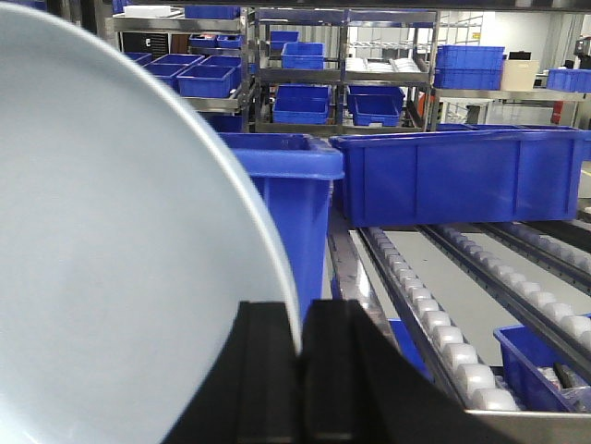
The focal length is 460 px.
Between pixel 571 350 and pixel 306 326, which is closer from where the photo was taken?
pixel 306 326

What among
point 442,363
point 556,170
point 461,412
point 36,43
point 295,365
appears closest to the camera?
point 461,412

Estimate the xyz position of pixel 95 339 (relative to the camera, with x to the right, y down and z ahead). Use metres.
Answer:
(-0.065, 0.044, 0.151)

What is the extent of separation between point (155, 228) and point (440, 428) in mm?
96

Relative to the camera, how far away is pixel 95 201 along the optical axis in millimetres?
137

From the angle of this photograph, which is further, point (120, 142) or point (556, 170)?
point (556, 170)

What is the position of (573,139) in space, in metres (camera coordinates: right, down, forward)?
(0.524, -0.125, 0.864)

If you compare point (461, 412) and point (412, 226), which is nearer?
point (461, 412)

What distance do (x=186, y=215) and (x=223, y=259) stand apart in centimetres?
1.6

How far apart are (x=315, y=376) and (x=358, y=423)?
1.2 cm

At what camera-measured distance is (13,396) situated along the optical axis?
156mm

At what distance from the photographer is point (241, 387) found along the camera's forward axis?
82 mm

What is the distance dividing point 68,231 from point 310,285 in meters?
0.180

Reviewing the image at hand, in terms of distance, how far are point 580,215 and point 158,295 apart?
1141 mm

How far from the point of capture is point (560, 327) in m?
0.503

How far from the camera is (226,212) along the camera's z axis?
0.126 m

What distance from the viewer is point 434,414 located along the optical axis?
0.069m

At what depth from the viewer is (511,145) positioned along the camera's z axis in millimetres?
867

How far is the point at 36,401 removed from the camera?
0.510 feet

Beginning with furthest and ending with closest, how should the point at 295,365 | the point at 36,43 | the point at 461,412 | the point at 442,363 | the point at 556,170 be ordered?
the point at 556,170
the point at 442,363
the point at 36,43
the point at 295,365
the point at 461,412

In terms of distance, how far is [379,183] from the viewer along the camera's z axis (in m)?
0.887

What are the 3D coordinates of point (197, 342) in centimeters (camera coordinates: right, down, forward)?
(-3.0, 4.2, 13.9)
